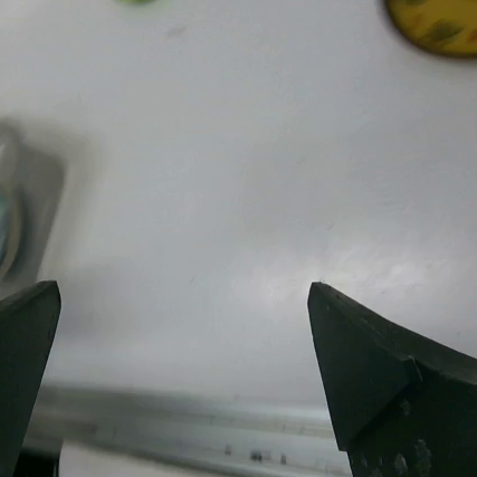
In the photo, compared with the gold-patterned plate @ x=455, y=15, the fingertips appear lower.
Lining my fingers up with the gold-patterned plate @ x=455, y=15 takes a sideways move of 0.179 meters to the right.
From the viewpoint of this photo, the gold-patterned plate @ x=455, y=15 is 0.296 meters away.
